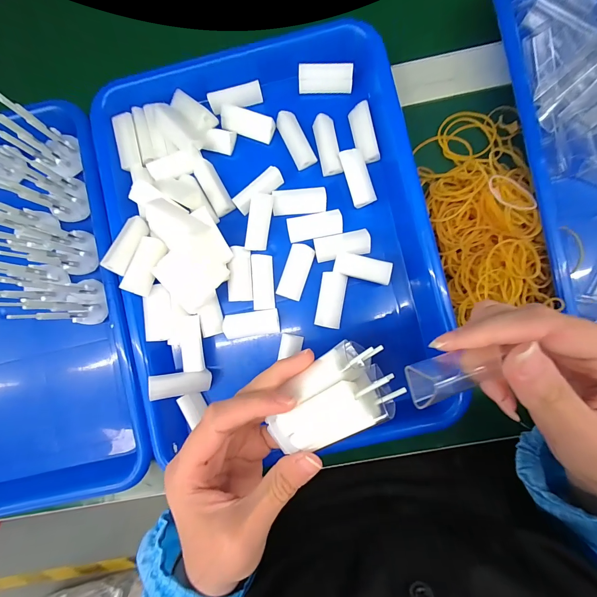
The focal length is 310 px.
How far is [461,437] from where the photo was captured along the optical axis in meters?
0.25

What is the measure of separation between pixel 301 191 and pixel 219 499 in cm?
22.2

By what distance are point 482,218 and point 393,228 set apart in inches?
2.59

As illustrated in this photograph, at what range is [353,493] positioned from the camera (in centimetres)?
23.7

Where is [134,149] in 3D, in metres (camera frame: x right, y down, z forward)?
(-0.139, -0.127, 0.259)

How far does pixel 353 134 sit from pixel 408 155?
0.05 meters

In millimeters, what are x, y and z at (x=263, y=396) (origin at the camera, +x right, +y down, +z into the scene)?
(-18, 50, 156)

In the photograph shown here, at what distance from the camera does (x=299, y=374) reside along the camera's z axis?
0.17 metres

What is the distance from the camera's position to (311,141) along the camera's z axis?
0.865 ft

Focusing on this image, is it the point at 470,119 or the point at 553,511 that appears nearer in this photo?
the point at 553,511

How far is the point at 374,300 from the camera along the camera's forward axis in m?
0.26

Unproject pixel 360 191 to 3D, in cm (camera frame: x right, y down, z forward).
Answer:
(5.1, -8.8, 25.1)

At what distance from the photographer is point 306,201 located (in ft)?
0.85

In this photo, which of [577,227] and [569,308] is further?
[577,227]

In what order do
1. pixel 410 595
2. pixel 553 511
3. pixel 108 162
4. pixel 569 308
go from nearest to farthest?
1. pixel 410 595
2. pixel 553 511
3. pixel 569 308
4. pixel 108 162

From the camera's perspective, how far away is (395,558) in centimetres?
16.9

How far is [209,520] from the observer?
157 millimetres

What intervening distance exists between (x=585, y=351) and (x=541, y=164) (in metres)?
0.18

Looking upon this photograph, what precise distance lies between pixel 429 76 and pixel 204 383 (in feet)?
1.09

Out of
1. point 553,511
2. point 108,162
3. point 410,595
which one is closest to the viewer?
point 410,595

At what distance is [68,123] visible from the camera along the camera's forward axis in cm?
26.7

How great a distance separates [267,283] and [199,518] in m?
0.16

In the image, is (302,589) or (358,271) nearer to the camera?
(302,589)
